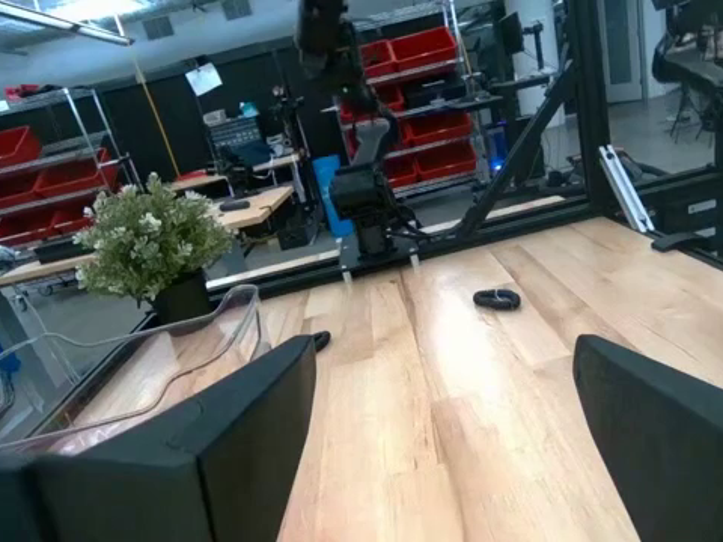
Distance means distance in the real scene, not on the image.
* **point (211, 124) to point (204, 142) dist:** 26.9 centimeters
* **depth at point (342, 190):** 71.0 centimeters
* **point (716, 491) camera range:** 6.2 centimeters
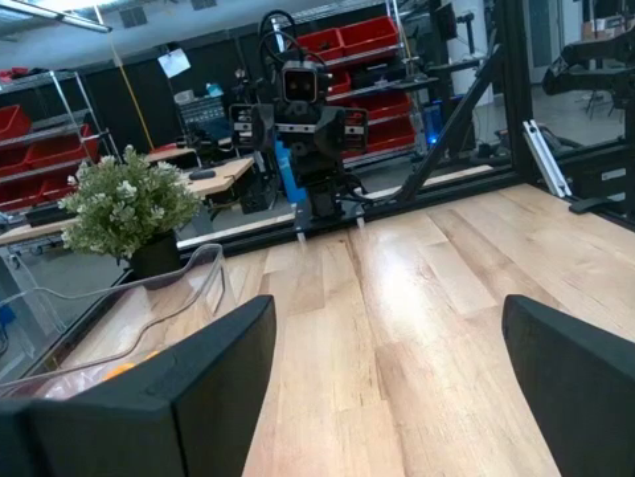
* **point (547, 415) to point (287, 292) dist:** 50.9 centimeters
* **depth at point (287, 292):** 58.4 centimeters
* **point (404, 351) camera range:** 39.7 centimeters
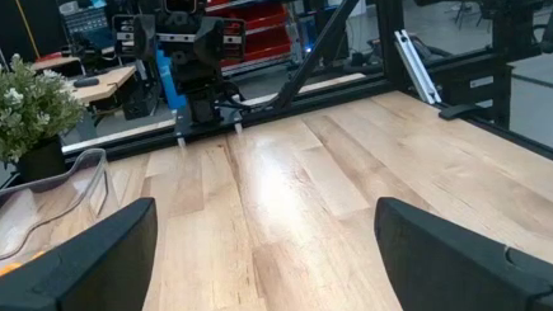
* **point (547, 295) to point (535, 26) dist:** 87.6 centimeters
* **depth at point (52, 75):** 64.5 centimeters
* **point (186, 296) camera range:** 37.1 centimeters
